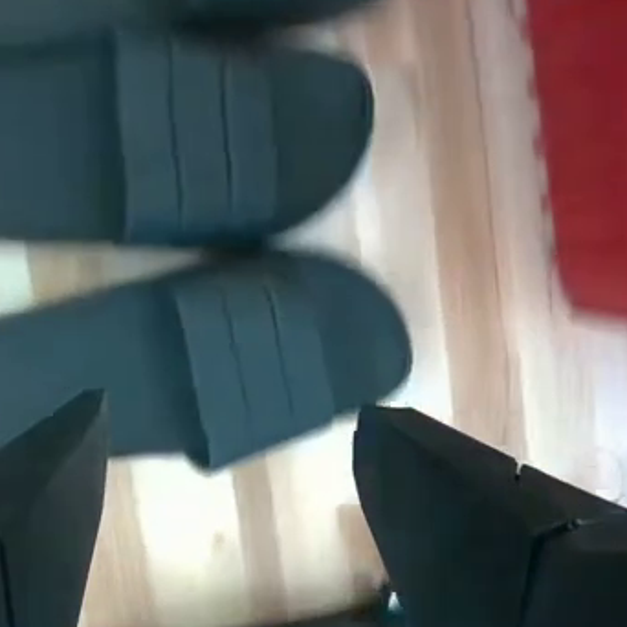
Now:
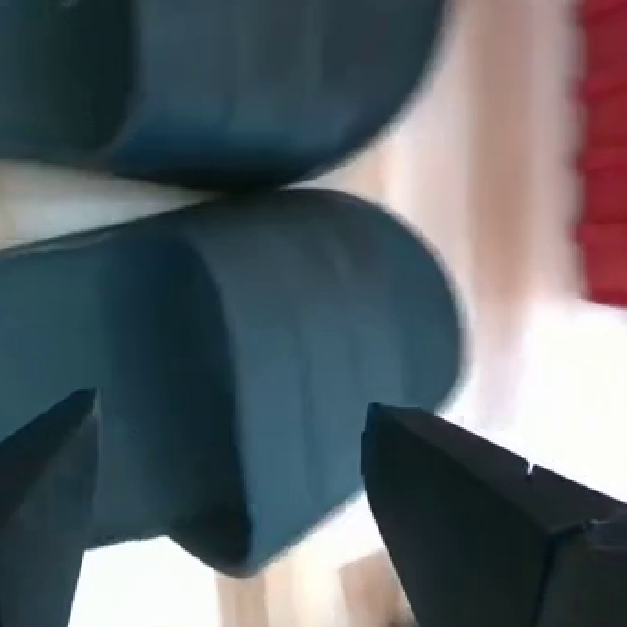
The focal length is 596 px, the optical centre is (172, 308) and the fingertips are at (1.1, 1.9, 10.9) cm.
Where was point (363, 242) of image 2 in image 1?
[304, 282]
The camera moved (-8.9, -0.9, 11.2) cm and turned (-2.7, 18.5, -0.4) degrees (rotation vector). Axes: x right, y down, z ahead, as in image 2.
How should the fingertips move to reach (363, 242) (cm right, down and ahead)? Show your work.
Match in image 1: (304, 282)
Lens distortion: small
Without the rotation = (304, 282) rotated by (2.7, -18.5, 0.4) degrees = (110, 255)
Disparity in x = 110 - 363 = -253 px
Pixels from centre = 110 - 172 = -62 px
Depth = (focal length * move right - pixels from centre * move ahead) / disparity = (596 * (-8.9) - (-62) * 11.2) / (-253) = (-5304.4 - (-694.4)) / (-253) = -4610 / (-253) = 18.2 cm
Right of the camera = (x - centre x) * depth / focal length = (363 - 172) * 18.2 / 596 = 5.8 cm
Down from the camera = (y - centre y) * depth / focal length = (242 - 308) * 18.2 / 596 = -2.0 cm
Offset = (right, down, depth) - fingertips = (5.8, -2.0, 18.2) - (1.1, 1.9, 10.9) = (4.7, -3.9, 7.3) cm
Between the fingers? no
